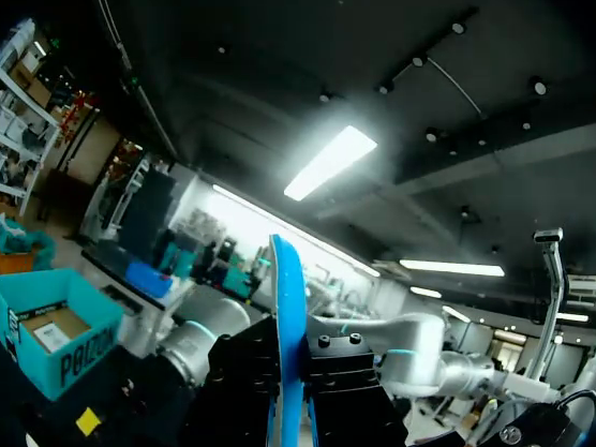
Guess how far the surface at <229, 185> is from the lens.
approximately 4.59 m
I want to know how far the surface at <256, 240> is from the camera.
approximately 4.72 m
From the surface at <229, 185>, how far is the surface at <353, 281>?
approximately 3.61 m
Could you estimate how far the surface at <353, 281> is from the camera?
approximately 5.29 m
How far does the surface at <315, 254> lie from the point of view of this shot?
approximately 5.18 m
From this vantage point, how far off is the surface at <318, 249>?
approximately 5.21 m
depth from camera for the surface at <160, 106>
approximately 3.03 m
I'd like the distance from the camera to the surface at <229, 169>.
approximately 4.70 m
